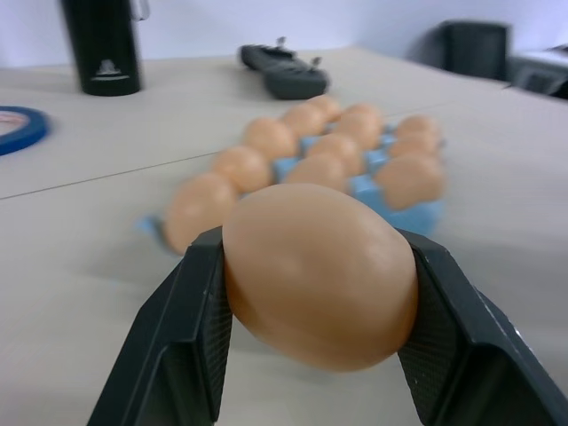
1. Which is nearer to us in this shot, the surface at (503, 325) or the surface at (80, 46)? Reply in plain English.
The closer one is the surface at (503, 325).
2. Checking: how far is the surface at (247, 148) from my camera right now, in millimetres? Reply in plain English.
216 mm from the camera.
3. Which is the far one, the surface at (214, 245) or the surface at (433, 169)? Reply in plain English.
That would be the surface at (433, 169).
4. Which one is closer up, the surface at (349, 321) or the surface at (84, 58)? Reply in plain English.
The surface at (349, 321) is nearer.
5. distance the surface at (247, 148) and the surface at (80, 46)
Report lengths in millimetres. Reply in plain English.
approx 326 mm
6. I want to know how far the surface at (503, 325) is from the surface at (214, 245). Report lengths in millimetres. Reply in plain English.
About 60 mm.
